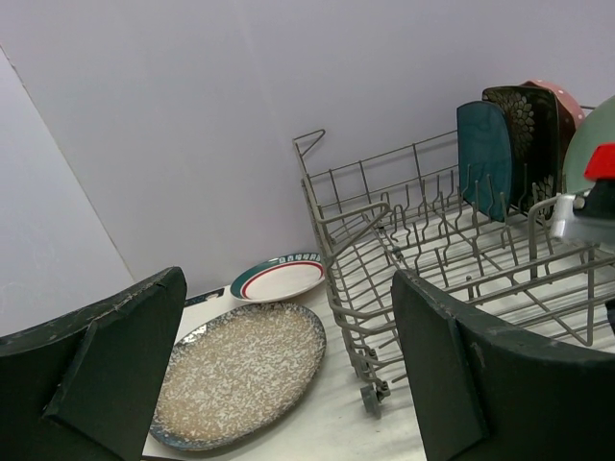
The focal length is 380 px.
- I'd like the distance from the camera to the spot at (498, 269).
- Somewhere near 21.0 inches.
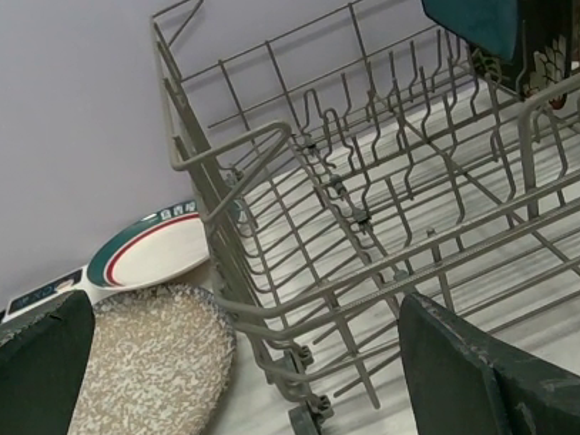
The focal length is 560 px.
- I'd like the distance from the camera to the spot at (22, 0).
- Somewhere near 23.2 inches.
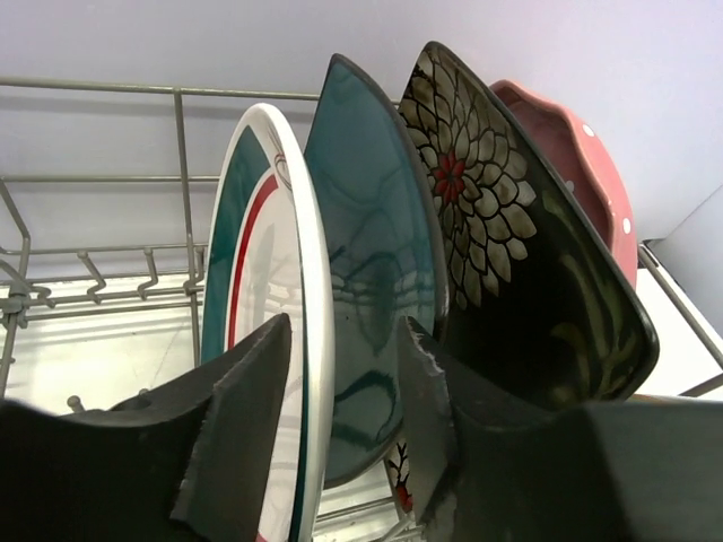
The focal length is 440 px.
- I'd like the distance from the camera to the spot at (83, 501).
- Somewhere near 1.8 inches.
